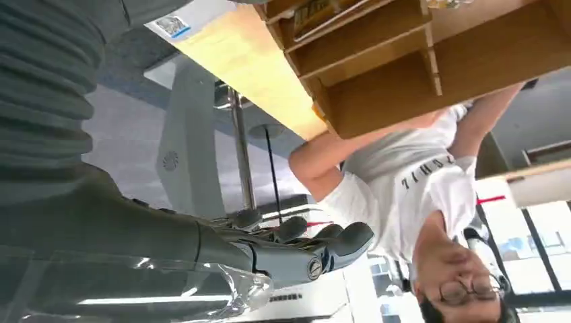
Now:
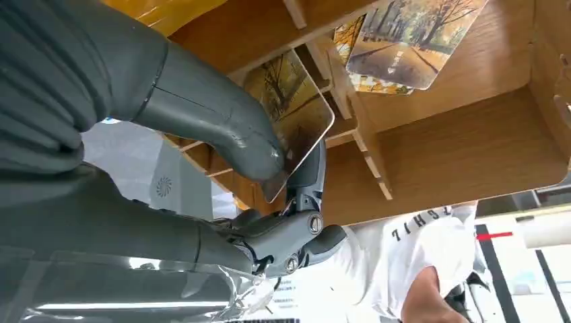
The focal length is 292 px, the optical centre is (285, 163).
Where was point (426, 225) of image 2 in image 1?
[432, 173]
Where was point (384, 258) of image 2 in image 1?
[396, 204]
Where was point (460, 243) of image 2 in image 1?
[463, 191]
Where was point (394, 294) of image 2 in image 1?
[406, 238]
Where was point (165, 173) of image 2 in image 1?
[172, 148]
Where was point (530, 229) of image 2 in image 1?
[520, 189]
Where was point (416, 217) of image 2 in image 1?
[422, 166]
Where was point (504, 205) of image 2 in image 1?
[496, 167]
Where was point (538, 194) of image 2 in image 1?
[528, 154]
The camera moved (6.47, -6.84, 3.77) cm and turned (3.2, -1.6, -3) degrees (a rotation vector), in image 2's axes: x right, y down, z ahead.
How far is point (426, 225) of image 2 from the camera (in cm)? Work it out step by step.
In image 1: (432, 173)
Lens distortion: small
Corrected for the turn = (432, 173) rotated by (-3.2, 1.6, 3) degrees = (442, 198)
Shift in y = 198 - 225 = -27 px
Pixels from centre = 198 - 163 = 35 px
Depth = (focal length * move down - pixels from centre * move ahead) / shift = (292 * (-6.84) - 35 * 3.77) / (-27) = (-1997.28 - 131.95) / (-27) = -2129.23 / (-27) = 78.9 cm
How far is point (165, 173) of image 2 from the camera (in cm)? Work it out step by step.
In image 1: (172, 148)
Lens distortion: small
Corrected for the turn = (172, 148) rotated by (-3.2, 1.6, 3) degrees = (182, 159)
Shift in x = 182 - 165 = 17 px
Pixels from centre = 182 - 285 = -103 px
Depth = (focal length * move right - pixels from centre * move ahead) / shift = (292 * 6.47 - (-103) * 3.77) / 17 = (1889.24 - (-388.31)) / 17 = 2277.55 / 17 = 134.0 cm
